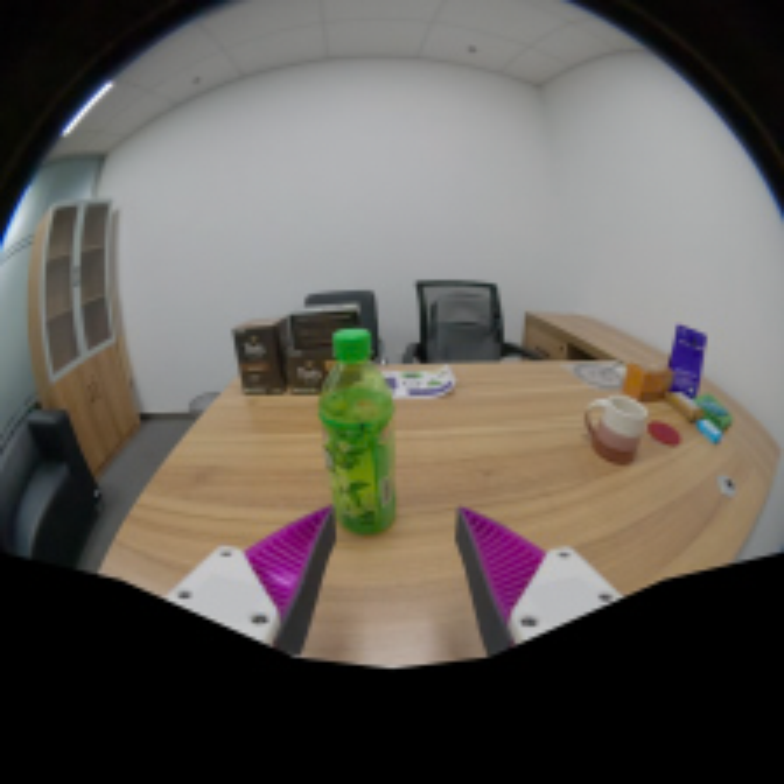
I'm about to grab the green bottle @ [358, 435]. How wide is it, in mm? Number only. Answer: 55
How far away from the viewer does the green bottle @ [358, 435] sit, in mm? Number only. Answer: 239
